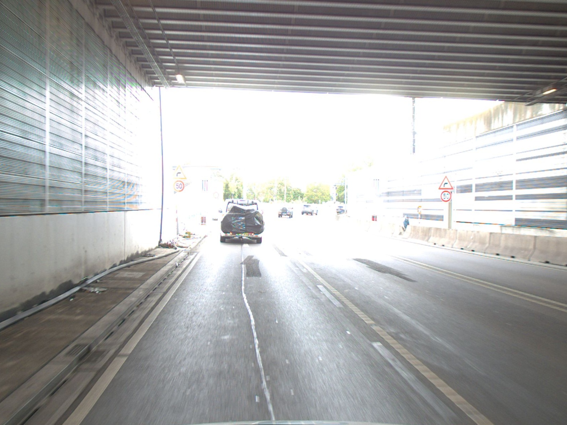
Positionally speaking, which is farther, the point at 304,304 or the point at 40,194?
the point at 304,304

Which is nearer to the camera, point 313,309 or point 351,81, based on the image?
point 313,309

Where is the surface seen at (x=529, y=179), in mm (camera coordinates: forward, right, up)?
(22866, 9776, 1268)

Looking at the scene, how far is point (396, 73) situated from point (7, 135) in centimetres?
1208

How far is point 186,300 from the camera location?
9.42 meters

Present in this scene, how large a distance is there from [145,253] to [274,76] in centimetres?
659

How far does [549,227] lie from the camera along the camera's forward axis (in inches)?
842

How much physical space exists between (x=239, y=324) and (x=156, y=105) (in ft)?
43.5

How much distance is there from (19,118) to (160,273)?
5801 mm

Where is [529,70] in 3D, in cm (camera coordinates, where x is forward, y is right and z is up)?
(1613, 690, 379)

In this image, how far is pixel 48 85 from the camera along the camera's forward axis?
340 inches

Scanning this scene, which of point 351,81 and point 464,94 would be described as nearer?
point 351,81

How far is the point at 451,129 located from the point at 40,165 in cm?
2697

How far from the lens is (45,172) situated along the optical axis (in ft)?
28.3

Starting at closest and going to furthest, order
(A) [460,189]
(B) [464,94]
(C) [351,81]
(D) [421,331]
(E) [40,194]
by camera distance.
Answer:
(D) [421,331] < (E) [40,194] < (C) [351,81] < (B) [464,94] < (A) [460,189]

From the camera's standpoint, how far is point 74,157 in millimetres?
10062

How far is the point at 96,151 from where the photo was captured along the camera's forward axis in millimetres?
11587

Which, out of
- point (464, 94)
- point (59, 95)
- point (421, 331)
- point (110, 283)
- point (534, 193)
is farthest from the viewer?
point (534, 193)

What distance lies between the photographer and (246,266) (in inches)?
599

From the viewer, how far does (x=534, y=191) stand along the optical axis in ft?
73.9

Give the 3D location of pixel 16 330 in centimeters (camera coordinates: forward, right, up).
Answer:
(675, -317, -134)

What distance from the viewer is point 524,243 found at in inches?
808

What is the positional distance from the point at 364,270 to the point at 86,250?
7.13 metres
